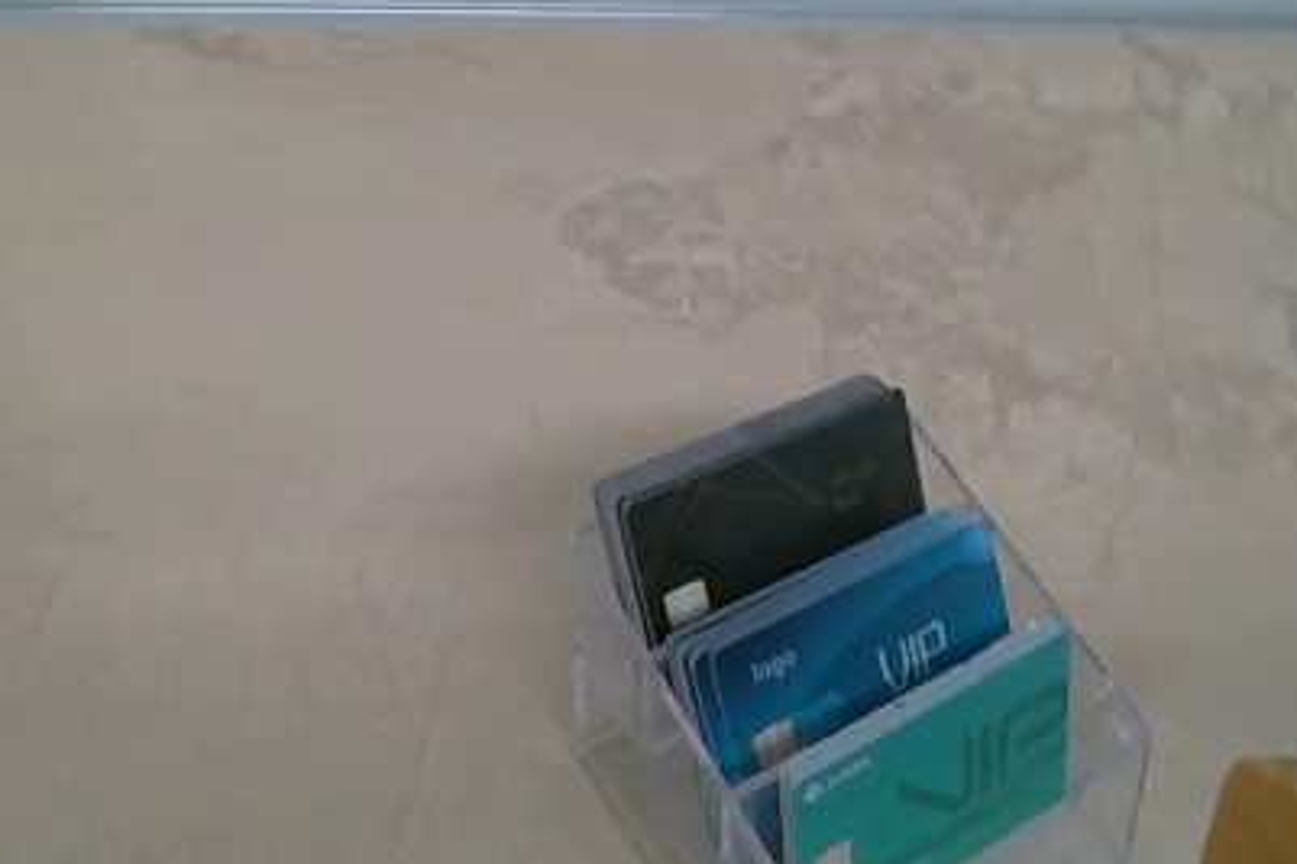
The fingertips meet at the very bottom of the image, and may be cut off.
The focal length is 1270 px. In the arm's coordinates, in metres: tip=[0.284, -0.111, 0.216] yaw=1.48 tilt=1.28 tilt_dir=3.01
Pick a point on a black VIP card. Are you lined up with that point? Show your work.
Black VIP card: at (709, 522)
Spot straight below the gripper: below the picture
Offset right in the picture ≈ 0.053 m
Offset up in the picture ≈ 0.148 m
Picture right, in the arm's axes = (cos(yaw), sin(yaw)) = (cos(1.48), sin(1.48)) = (0.091, 0.996)
Picture up, in the arm's axes = (-sin(yaw), cos(yaw)) = (-0.996, 0.091)
Move = offset right × picture right + offset up × picture up = 0.053 × (0.091, 0.996) + 0.148 × (-0.996, 0.091) = (-0.143, 0.066) m
New position = tip + move = (0.284, -0.111) + (-0.143, 0.066) = (0.141, -0.045) m
Length of the move = √((-0.143)² + 0.066²) = 0.157 m
Lined up (within 0.02 m)? 0.157 ≥ 0.02, so no
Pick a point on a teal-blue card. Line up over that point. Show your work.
Teal-blue card: at (916, 787)
Spot straight below the gripper: below the picture
Offset right in the picture ≈ 0.102 m
Offset up in the picture ≈ 0.099 m
Picture right, in the arm's axes = (cos(yaw), sin(yaw)) = (cos(1.48), sin(1.48)) = (0.091, 0.996)
Picture up, in the arm's axes = (-sin(yaw), cos(yaw)) = (-0.996, 0.091)
Move = offset right × picture right + offset up × picture up = 0.102 × (0.091, 0.996) + 0.099 × (-0.996, 0.091) = (-0.089, 0.111) m
New position = tip + move = (0.284, -0.111) + (-0.089, 0.111) = (0.195, 0.000) m
Length of the move = √((-0.089)² + 0.111²) = 0.142 m
Lined up to begin with (within 0.02 m)? 0.142 ≥ 0.02, so no
